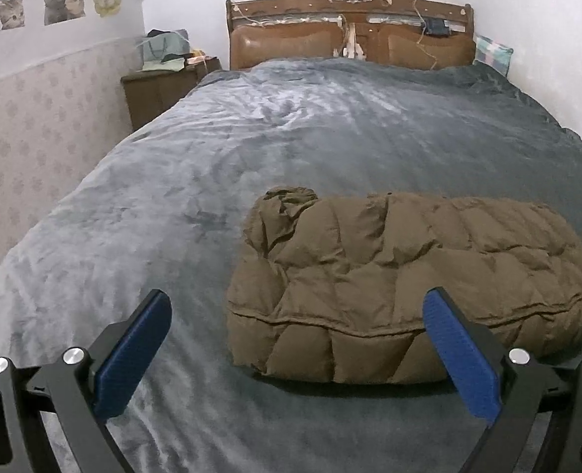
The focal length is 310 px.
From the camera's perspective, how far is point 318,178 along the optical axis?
0.597m

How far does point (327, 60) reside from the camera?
1667 mm

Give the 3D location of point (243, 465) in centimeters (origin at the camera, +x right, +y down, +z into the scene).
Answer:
(-4.1, 19.9, 20.5)

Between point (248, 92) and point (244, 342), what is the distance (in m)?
1.253

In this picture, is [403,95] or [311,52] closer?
[403,95]

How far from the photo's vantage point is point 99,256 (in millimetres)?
402

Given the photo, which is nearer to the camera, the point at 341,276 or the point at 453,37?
the point at 341,276

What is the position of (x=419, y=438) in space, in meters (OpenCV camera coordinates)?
(0.117, 0.190, 0.217)

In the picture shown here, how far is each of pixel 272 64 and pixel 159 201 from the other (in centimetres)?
149.4

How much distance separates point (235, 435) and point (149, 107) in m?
2.420

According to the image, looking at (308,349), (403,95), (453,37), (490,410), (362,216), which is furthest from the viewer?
(453,37)

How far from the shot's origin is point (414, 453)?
20.6cm

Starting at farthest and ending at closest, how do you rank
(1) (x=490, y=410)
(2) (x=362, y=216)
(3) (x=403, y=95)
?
(3) (x=403, y=95) > (2) (x=362, y=216) > (1) (x=490, y=410)

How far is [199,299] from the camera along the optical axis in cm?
35.0

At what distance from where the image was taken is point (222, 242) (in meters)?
0.433

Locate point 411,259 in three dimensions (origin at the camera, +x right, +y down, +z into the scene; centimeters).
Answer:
(11.4, 2.3, 27.1)

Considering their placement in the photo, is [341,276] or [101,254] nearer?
[341,276]

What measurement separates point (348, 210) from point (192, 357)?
0.229 meters

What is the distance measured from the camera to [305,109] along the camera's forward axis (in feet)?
3.247

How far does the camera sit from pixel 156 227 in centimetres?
45.9

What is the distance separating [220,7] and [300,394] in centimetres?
254.0

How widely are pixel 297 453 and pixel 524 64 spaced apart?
200.3cm

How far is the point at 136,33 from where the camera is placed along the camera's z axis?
186.1 centimetres
